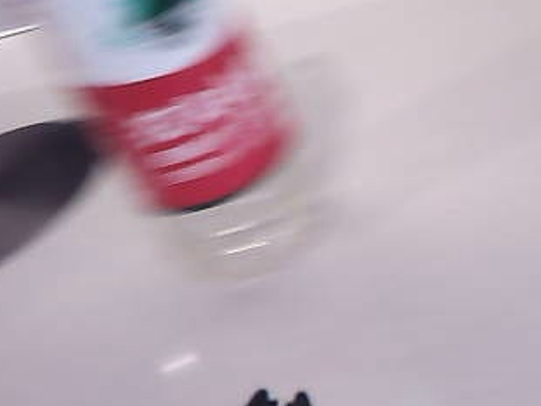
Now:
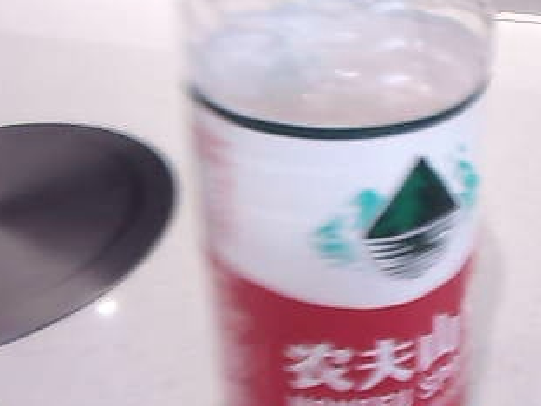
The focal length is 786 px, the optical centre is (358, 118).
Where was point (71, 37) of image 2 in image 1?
[6, 77]
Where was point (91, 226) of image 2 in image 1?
[42, 179]
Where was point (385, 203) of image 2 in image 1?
[124, 4]
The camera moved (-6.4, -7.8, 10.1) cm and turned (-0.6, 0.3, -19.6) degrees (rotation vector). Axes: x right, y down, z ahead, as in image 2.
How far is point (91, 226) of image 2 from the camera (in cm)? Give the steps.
In image 1: (42, 179)
Lens distortion: small
With the camera's turn undone = (42, 179) rotated by (0.6, -0.3, 19.6) degrees = (37, 61)
Disparity in y = 61 - 226 = -165 px
Pixels from centre = 61 - 118 = -57 px
Depth = (focal length * move down - pixels from centre * move ahead) / disparity = (786 * (-7.8) - (-57) * 10.1) / (-165) = (-6130.8 - (-575.7)) / (-165) = -5555.1 / (-165) = 33.7 cm
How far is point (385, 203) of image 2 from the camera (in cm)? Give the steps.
In image 1: (124, 4)
Lens distortion: small
With the camera's turn undone = (124, 4) rotated by (0.6, -0.3, 19.6) degrees = (173, -77)
Disparity in y = -77 - 203 = -280 px
Pixels from centre = -77 - 118 = -195 px
Depth = (focal length * move down - pixels from centre * move ahead) / disparity = (786 * (-7.8) - (-195) * 10.1) / (-280) = (-6130.8 - (-1969.5)) / (-280) = -4161.3 / (-280) = 14.9 cm
